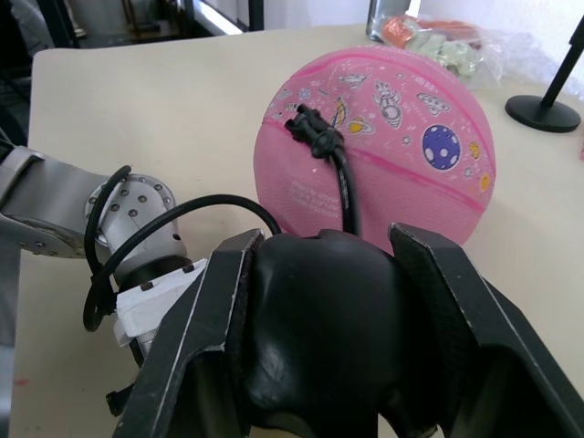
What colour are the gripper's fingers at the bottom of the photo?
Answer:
Black
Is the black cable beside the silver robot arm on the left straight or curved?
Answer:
The cable is curved into a loop.
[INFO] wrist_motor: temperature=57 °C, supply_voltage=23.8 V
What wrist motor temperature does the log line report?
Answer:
57 °C
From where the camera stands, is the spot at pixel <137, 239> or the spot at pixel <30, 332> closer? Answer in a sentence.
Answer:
I'd say the spot at pixel <137, 239>.
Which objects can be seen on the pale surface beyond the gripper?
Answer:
A round pink patterned item, a clear plastic bag, a round black stand base, a metallic cylinder
